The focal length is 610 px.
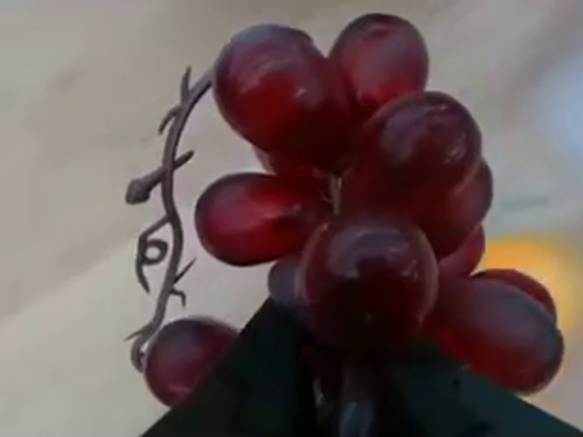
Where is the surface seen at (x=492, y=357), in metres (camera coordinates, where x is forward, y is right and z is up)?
(0.096, 0.031, -0.021)

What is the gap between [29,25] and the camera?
28.7cm

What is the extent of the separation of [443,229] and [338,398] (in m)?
0.030

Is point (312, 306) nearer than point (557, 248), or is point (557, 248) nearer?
point (312, 306)

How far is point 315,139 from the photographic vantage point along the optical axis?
0.095 meters

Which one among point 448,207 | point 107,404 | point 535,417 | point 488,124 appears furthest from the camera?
point 488,124

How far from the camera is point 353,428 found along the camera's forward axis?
79 mm

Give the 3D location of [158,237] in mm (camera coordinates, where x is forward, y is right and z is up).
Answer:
(261, -58, -8)

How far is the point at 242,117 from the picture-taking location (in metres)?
0.097

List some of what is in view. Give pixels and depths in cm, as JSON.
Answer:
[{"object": "loose brown stem", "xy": [162, 226], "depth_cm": 25.8}]

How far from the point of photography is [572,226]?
268 millimetres

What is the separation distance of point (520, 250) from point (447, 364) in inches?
8.01

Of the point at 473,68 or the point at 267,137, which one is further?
the point at 473,68

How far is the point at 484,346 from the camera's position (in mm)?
96

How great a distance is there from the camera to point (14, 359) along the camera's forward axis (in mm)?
245

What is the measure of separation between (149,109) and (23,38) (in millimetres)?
74

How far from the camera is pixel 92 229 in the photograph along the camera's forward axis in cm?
26.1
